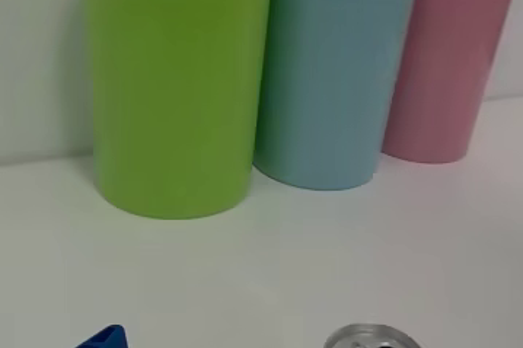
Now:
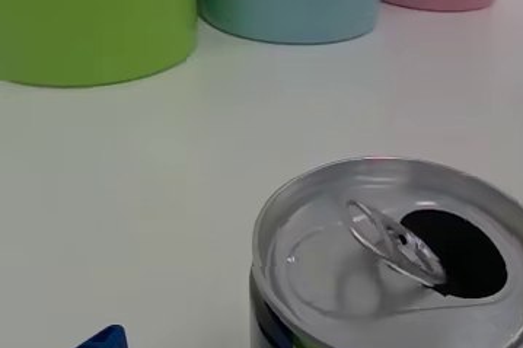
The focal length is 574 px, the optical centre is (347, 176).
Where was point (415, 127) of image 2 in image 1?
[396, 263]
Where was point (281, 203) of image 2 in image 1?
[331, 340]
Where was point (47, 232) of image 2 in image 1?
[174, 324]
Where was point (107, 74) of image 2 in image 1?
[195, 211]
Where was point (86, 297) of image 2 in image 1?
out of view
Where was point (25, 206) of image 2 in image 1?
[158, 305]
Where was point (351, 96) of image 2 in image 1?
[355, 236]
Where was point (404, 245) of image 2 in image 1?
out of view
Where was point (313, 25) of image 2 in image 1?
[332, 177]
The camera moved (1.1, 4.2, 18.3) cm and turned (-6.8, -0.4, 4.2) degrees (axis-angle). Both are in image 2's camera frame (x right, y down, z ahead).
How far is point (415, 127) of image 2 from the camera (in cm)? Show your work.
In image 1: (396, 263)
Lens distortion: small
With the camera's turn undone = (396, 263) rotated by (6.8, 0.4, -4.2) degrees = (403, 190)
Parallax in y = 190 − 127 = 63 px
Pixels from centre = 190 − 176 = 14 px
Depth = (focal length × move down − pixels from centre × move ahead) ÷ parallax = (574 × 4.2 − 14 × 18.3) ÷ 63 = (2410.8 − 256.2) ÷ 63 = 2154.6 ÷ 63 = 34.2 cm
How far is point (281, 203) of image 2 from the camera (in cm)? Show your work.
In image 1: (331, 340)
Lens distortion: small
With the camera's turn undone = (331, 340) rotated by (6.8, 0.4, -4.2) degrees = (345, 269)
Parallax in y = 269 − 203 = 66 px
Pixels from centre = 269 − 176 = 93 px
Depth = (focal length × move down − pixels from centre × move ahead) ÷ parallax = (574 × 4.2 − 93 × 18.3) ÷ 66 = (2410.8 − 1701.9) ÷ 66 = 708.9 ÷ 66 = 10.7 cm
